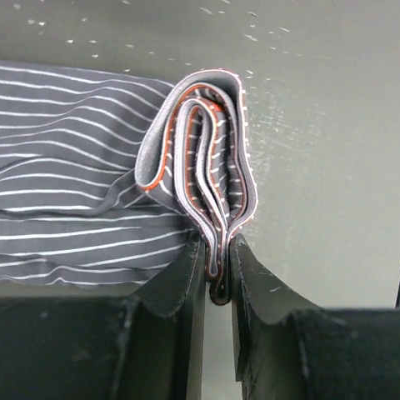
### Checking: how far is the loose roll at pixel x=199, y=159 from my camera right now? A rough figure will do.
around 13 centimetres

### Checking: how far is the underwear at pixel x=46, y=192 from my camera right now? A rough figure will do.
around 13 centimetres

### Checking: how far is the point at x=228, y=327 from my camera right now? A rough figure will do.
around 16 centimetres

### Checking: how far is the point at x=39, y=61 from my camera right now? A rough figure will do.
around 15 centimetres

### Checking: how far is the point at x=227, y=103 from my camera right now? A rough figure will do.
around 13 centimetres

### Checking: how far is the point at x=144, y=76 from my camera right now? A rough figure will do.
around 16 centimetres

